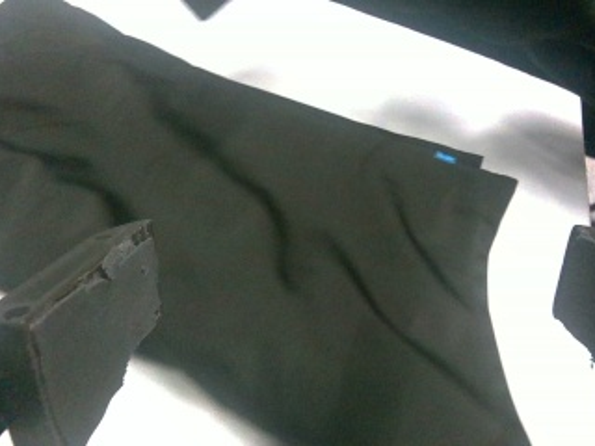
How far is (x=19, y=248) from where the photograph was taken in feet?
0.583

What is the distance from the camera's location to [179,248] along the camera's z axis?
7.42 inches

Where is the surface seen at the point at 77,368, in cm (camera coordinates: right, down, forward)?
(-3.4, 2.2, 6.3)

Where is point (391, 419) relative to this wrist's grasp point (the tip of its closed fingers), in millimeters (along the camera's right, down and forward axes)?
(21, 69, 42)

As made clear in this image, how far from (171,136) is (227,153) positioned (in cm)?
3.3

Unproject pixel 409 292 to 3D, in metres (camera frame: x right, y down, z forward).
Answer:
(0.056, 0.035, 0.198)

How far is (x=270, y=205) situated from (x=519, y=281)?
5.61 inches

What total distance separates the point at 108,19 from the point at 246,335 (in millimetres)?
267

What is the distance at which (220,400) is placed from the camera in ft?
0.519

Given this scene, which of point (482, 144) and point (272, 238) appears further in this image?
point (482, 144)

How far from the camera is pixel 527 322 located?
0.657ft

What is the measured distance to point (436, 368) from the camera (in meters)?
0.175

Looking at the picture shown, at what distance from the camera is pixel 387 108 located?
29.0cm

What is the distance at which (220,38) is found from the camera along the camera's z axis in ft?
1.020

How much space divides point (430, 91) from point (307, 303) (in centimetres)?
21.8

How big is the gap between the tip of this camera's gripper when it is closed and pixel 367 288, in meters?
0.085

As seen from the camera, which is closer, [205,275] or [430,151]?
[205,275]

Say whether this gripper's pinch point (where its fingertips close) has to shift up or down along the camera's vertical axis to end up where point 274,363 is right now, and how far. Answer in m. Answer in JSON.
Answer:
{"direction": "down", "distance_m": 0.049}

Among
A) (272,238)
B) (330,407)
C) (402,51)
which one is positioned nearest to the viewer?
(330,407)

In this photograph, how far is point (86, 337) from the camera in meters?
0.065

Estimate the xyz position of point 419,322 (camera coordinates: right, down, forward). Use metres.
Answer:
(0.058, 0.047, 0.188)

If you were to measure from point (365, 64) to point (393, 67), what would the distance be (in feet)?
0.079

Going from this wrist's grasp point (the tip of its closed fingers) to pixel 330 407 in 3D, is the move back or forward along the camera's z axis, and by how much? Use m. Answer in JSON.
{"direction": "forward", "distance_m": 0.043}

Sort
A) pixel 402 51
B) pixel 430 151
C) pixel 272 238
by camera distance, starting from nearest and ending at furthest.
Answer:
pixel 272 238, pixel 430 151, pixel 402 51

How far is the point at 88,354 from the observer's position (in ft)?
0.215

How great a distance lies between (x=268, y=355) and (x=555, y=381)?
0.136 m

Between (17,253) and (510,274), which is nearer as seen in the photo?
(17,253)
